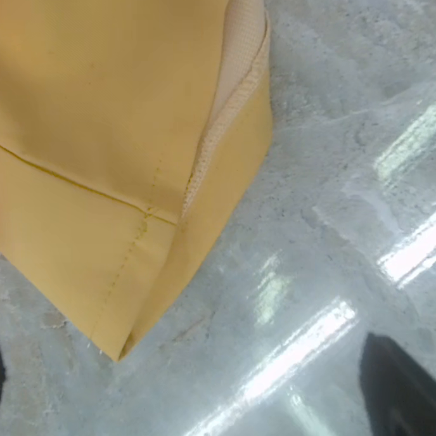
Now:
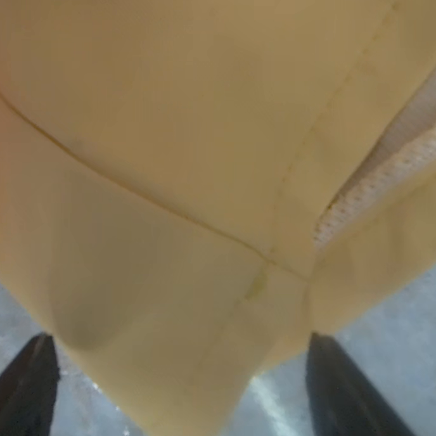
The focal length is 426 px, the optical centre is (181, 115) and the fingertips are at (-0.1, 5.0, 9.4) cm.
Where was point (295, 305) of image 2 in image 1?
[169, 242]
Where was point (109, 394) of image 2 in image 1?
[83, 332]
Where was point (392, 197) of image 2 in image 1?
[211, 165]
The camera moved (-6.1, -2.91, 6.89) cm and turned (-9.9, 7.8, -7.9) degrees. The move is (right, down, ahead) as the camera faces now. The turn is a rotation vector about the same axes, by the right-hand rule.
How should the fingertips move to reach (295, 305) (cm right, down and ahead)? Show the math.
In image 1: (169, 242)
Lens distortion: small
Without the rotation = (169, 242) rotated by (9.9, -7.8, 7.9) degrees = (100, 160)
Shift in x = 100 - 295 = -195 px
Pixels from centre = 100 - 181 = -81 px
Depth = (focal length * move right - pixels from centre * move ahead) / shift = (426 * (-6.1) - (-81) * 6.89) / (-195) = (-2598.6 - (-558.09)) / (-195) = -2040.51 / (-195) = 10.5 cm
Right of the camera ~ 2.8 cm
Down from the camera ~ 4.4 cm
Offset = (right, down, depth) - fingertips = (2.8, 4.4, 10.5) - (-0.1, 5.0, 9.4) = (2.9, -0.6, 1.1) cm
If I closed now, would that point be between the fingertips? maybe
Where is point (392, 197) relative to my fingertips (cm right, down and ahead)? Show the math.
In image 1: (211, 165)
Lens distortion: small
Without the rotation = (211, 165) rotated by (9.9, -7.8, 7.9) degrees = (151, 91)
Shift in x = 151 - 392 = -241 px
Pixels from centre = 151 - 181 = -30 px
Depth = (focal length * move right - pixels from centre * move ahead) / shift = (426 * (-6.1) - (-30) * 6.89) / (-241) = (-2598.6 - (-206.7)) / (-241) = -2391.9 / (-241) = 9.9 cm
Right of the camera = (x - centre x) * depth / focal length = (392 - 181) * 9.9 / 426 = 4.9 cm
Down from the camera = (y - centre y) * depth / focal length = (197 - 115) * 9.9 / 426 = 1.9 cm
Offset = (right, down, depth) - fingertips = (4.9, 1.9, 9.9) - (-0.1, 5.0, 9.4) = (5.0, -3.1, 0.5) cm
If I closed now, would that point be between the fingertips? no
